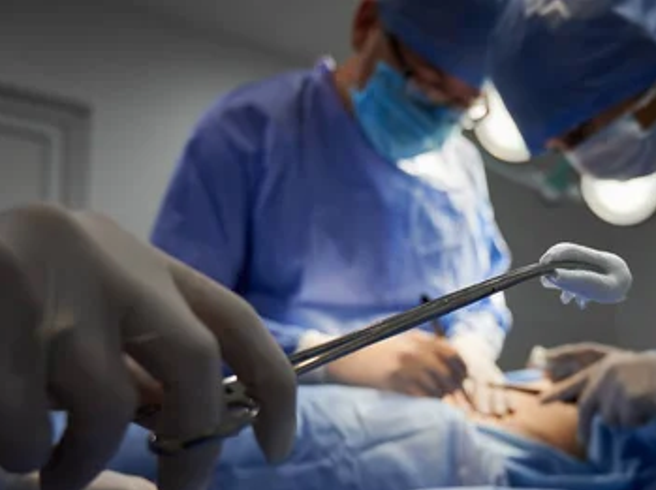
### How big is the eyeglasses at (435, 87) along its longest side, in inches?
~5.9 inches

